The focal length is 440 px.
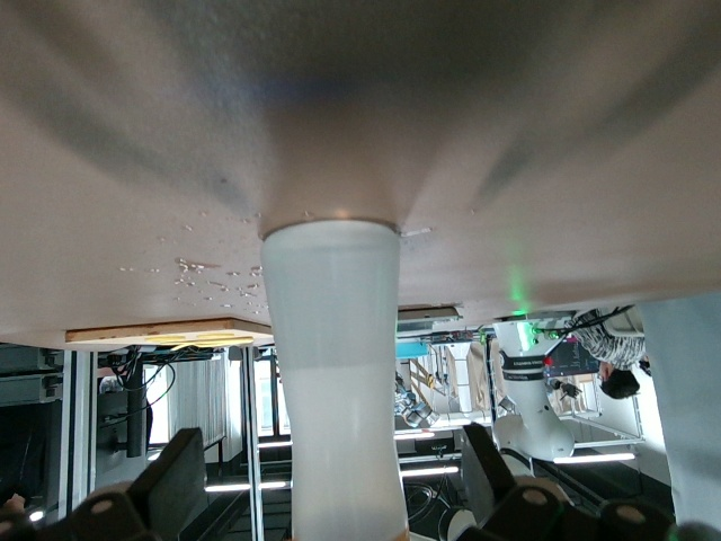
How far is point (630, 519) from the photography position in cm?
9.3

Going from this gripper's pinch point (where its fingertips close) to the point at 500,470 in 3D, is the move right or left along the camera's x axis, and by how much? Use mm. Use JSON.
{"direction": "right", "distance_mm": 48}

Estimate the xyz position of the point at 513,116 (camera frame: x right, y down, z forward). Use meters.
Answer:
(0.040, -0.042, 0.116)

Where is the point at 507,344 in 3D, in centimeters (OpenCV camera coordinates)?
(42.4, 21.1, 127.8)

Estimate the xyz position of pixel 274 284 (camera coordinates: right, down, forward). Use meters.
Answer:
(-0.042, 0.006, 0.205)

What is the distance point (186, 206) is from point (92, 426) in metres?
0.80

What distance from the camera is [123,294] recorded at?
14.03 inches

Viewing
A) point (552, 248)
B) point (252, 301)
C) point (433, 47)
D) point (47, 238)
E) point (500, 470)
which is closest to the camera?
point (433, 47)

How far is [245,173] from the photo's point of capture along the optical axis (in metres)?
0.14

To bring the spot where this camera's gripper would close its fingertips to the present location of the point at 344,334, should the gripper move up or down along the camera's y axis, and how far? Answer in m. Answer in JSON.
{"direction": "up", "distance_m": 0.033}

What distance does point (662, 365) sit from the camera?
1857mm

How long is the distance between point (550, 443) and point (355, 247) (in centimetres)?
115.8

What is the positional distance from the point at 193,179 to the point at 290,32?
75mm

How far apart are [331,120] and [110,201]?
92 millimetres

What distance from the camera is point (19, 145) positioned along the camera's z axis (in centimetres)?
11.0

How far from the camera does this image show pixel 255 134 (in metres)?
0.12

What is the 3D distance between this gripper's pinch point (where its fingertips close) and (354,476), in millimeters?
33

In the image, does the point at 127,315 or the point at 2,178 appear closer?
the point at 2,178

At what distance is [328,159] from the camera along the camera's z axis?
0.438ft

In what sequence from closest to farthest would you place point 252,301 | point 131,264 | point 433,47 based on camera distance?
point 433,47 < point 131,264 < point 252,301

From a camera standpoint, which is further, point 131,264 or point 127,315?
point 127,315

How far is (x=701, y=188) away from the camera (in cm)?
19.1

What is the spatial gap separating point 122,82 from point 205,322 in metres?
0.56

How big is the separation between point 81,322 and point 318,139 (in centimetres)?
55.4

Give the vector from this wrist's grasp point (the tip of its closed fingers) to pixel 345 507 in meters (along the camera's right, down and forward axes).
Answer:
(0.003, 0.037, 0.015)

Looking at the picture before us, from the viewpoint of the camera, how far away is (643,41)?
89mm

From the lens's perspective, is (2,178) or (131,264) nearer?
(2,178)
